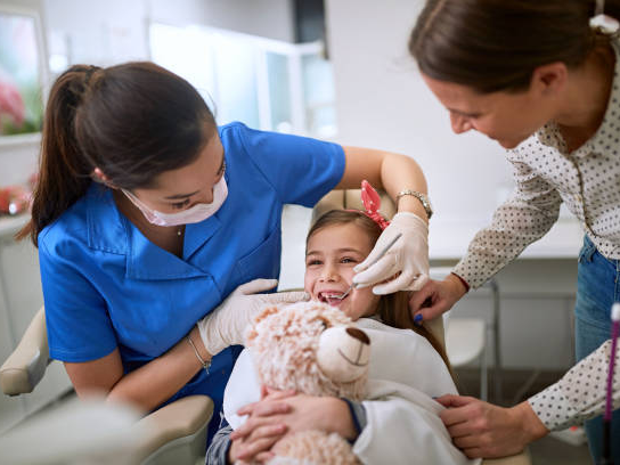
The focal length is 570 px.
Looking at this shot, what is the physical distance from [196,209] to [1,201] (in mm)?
2190

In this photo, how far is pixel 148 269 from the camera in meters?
1.22

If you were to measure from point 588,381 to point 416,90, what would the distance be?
1.97 meters

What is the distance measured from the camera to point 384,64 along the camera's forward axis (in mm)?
2717

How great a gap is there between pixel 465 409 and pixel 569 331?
196cm

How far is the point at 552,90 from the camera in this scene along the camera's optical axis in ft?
2.75

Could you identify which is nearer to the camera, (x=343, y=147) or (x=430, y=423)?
(x=430, y=423)

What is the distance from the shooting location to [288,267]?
6.61 feet

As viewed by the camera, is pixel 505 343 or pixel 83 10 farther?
pixel 83 10

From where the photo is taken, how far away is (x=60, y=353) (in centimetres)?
118

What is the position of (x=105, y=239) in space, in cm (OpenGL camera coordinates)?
(-43, -2, -120)

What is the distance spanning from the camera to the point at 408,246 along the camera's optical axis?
1.20 meters

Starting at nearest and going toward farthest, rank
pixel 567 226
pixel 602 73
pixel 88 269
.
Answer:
pixel 602 73, pixel 88 269, pixel 567 226

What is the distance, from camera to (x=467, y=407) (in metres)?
1.03

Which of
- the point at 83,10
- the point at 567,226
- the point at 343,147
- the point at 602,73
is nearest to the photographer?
the point at 602,73

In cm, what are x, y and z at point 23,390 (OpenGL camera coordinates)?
(-66, -36, -133)

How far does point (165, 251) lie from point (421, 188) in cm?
63

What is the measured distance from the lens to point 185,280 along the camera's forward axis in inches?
49.4

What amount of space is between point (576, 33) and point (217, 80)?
4.90 meters

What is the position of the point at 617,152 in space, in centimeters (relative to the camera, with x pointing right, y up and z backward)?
(49, 13, -91)

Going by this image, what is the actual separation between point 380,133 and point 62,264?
1923 mm

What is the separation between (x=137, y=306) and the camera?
122 centimetres
